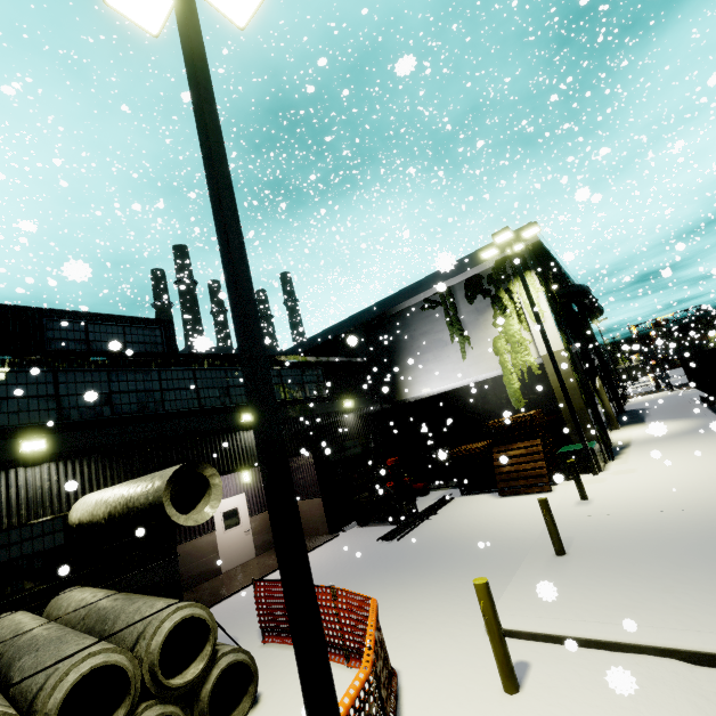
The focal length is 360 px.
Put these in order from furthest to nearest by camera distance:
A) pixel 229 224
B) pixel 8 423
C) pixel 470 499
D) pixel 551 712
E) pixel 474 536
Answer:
pixel 470 499, pixel 474 536, pixel 8 423, pixel 551 712, pixel 229 224

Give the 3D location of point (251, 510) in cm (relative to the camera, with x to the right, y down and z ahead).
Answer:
(-437, 624, 1488)

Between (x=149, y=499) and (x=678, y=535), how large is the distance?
10150mm

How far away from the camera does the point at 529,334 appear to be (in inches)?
674

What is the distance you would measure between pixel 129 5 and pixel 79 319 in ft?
37.8

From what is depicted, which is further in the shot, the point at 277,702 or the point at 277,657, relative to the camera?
the point at 277,657

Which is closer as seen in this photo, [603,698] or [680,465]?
[603,698]

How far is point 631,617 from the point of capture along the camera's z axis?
5.29 metres

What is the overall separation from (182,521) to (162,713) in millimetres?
2353

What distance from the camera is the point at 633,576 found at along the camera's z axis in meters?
6.31

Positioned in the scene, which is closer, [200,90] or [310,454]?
[200,90]

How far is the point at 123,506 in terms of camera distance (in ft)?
22.7

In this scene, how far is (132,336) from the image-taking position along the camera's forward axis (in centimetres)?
1466

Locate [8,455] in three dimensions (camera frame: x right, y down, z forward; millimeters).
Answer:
(-8241, 2302, 8539)

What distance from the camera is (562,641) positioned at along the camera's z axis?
5.29 metres

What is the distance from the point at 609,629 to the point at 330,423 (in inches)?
511

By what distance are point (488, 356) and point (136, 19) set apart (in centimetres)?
1696

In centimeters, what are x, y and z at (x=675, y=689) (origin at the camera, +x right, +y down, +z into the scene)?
(358, 374, 413)

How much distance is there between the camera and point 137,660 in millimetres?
4756

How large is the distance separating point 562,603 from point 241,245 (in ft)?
23.9

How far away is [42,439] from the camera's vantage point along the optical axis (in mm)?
8965

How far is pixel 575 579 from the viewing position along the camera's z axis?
667 cm

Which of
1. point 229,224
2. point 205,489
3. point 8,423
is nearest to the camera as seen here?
point 229,224
